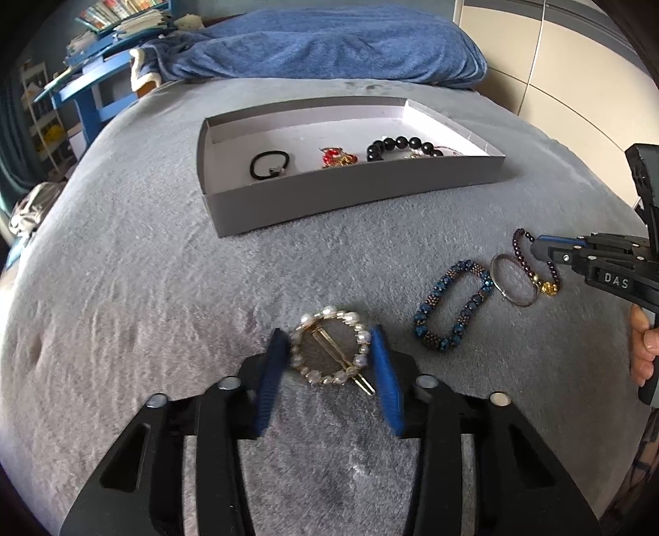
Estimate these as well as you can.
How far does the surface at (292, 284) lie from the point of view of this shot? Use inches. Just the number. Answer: 5.5
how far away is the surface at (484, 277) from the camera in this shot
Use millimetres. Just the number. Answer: 146
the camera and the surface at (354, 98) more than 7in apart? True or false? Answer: True
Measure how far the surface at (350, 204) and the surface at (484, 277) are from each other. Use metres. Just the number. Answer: 0.107
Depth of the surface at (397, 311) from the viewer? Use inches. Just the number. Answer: 5.2
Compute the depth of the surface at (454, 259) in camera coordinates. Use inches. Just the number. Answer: 6.2
